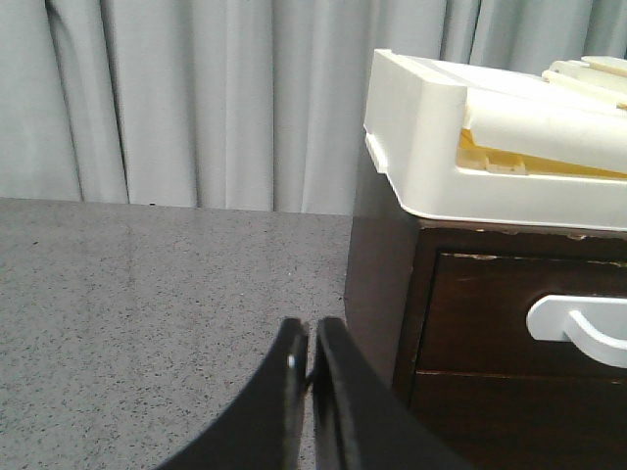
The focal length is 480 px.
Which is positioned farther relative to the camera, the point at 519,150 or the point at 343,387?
the point at 519,150

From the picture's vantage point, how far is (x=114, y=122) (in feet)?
2.341

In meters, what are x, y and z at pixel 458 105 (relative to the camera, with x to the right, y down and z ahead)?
(0.072, -0.055, 0.244)

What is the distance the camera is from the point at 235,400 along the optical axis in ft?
0.253

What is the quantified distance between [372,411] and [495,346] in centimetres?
23.4

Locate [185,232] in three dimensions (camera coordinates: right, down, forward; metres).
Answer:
(-0.184, 0.025, 0.692)

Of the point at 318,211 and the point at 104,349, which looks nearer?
the point at 104,349

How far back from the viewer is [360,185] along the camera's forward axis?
48.4 centimetres

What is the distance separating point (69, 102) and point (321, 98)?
1.198 feet

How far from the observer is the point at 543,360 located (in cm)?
28.7

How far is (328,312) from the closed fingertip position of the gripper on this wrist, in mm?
428

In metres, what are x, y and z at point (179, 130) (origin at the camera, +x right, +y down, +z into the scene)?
(-0.199, -0.125, 0.716)

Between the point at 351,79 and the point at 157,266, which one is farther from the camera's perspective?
the point at 351,79

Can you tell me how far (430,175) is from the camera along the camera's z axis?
257 millimetres

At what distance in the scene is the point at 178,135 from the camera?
2.360 feet

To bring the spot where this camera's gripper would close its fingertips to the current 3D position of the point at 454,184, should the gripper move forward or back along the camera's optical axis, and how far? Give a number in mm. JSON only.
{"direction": "forward", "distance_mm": 139}

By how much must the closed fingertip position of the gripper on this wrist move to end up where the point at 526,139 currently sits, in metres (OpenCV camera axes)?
(0.109, -0.072, 0.132)

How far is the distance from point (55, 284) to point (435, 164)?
0.477 metres

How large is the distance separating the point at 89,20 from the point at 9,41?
4.65 inches

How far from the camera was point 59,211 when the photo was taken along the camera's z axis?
0.724 metres

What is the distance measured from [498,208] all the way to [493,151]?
31mm

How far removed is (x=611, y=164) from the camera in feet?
0.833

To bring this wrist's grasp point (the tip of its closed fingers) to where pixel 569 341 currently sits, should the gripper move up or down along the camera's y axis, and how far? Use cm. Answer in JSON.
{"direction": "down", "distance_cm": 3.8}

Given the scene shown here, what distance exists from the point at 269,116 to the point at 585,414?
54.6 cm

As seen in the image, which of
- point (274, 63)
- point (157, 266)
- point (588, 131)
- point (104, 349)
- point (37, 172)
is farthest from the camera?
point (37, 172)

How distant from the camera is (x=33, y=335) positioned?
1.539 feet

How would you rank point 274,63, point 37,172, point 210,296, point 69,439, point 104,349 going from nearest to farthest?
point 69,439
point 104,349
point 210,296
point 274,63
point 37,172
